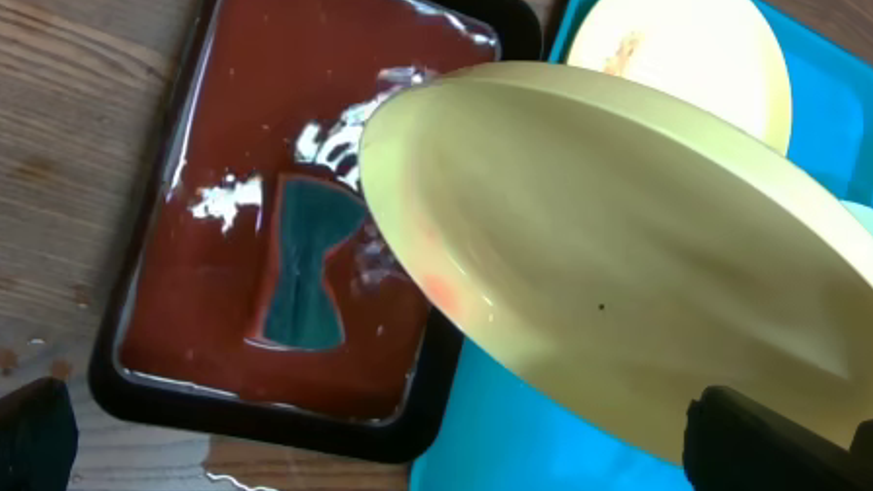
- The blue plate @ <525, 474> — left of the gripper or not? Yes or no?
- No
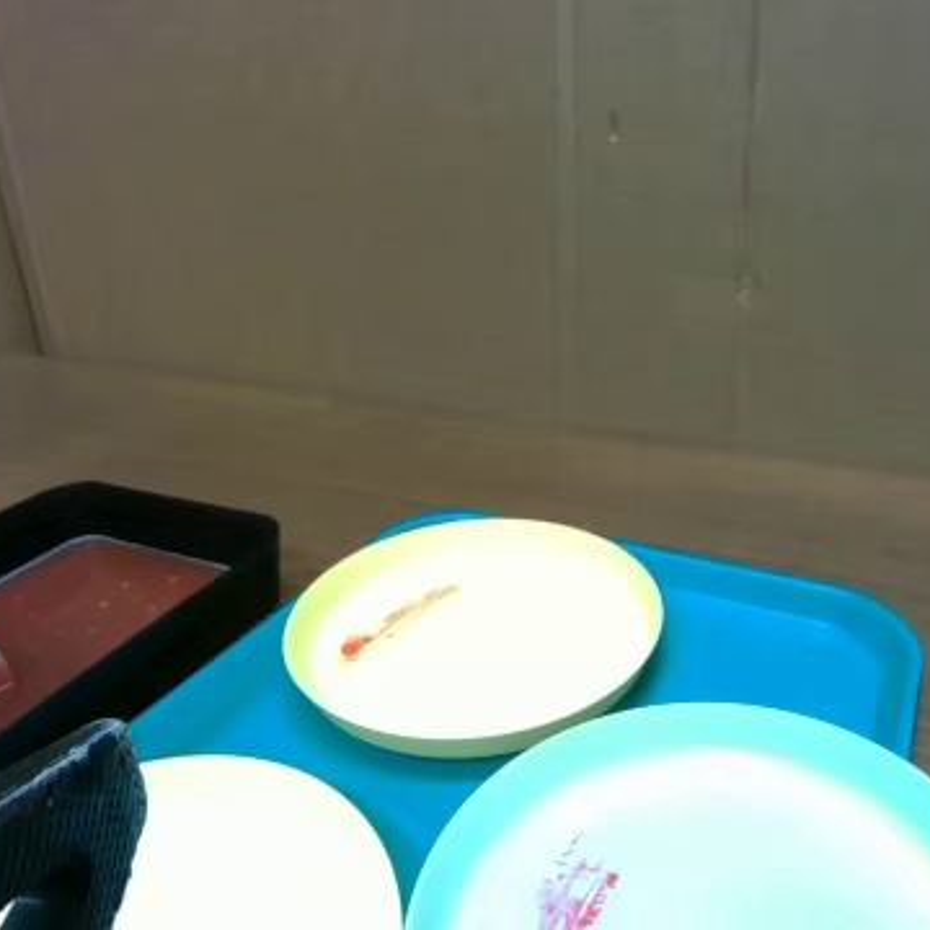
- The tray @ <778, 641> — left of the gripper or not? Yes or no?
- No
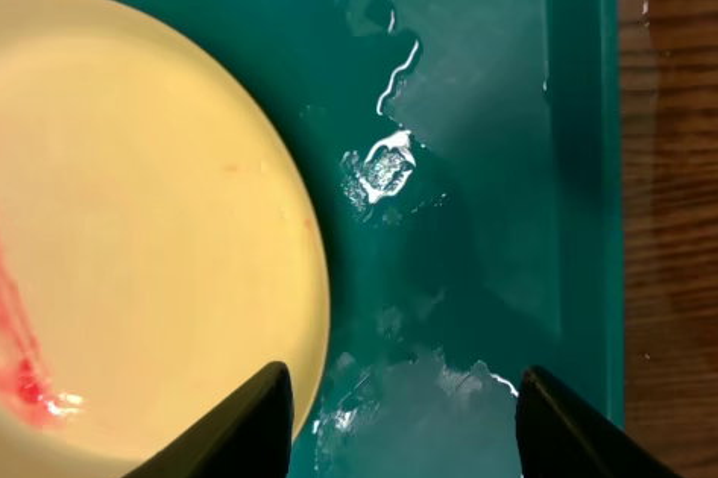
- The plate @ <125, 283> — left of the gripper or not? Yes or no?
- Yes
